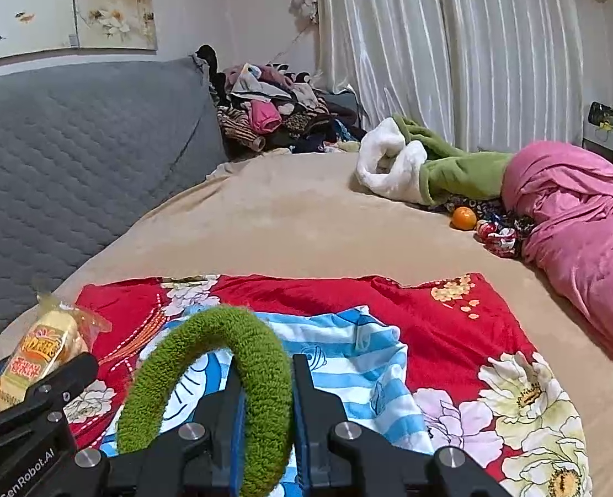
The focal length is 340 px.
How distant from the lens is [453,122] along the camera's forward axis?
227.6 cm

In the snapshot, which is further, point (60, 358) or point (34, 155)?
point (34, 155)

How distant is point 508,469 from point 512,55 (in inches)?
109.23

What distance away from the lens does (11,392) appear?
11.3 centimetres

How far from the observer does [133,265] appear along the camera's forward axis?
2.339 feet

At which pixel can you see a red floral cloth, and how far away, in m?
[468, 329], 0.425 m

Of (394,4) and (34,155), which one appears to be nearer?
(34,155)

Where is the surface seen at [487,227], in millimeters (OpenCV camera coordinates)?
(423, -57, 711)

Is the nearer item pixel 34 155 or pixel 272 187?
pixel 34 155

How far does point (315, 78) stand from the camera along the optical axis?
235.4 centimetres

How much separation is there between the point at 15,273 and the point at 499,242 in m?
1.10

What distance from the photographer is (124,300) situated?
0.56 meters

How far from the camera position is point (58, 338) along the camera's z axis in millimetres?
146

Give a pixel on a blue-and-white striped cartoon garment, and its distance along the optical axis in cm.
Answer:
(363,367), 39.8 cm

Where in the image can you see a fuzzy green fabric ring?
[267,400]

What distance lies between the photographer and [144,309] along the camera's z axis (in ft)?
1.76

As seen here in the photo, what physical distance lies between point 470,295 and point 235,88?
5.832 feet

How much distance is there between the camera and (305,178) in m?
1.23

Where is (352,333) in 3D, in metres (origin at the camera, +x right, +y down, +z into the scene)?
(0.059, 0.105, 0.412)

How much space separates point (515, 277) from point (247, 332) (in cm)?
63.7
